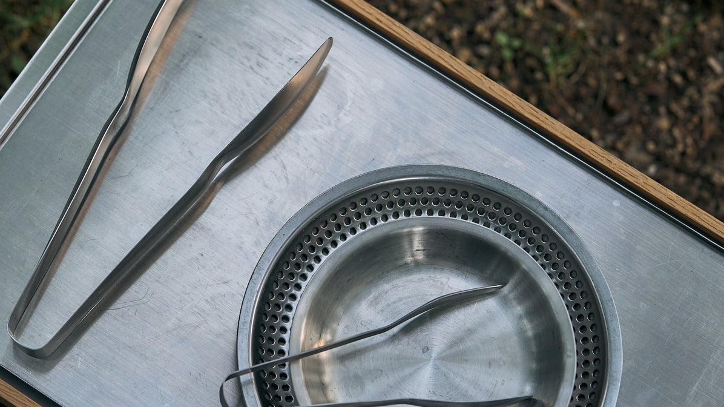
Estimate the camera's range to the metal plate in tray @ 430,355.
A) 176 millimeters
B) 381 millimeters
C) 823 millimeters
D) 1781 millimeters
C)
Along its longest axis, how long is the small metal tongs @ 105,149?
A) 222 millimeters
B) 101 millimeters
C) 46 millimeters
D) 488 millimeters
A)
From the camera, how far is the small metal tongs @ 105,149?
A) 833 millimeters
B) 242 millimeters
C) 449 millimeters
A)
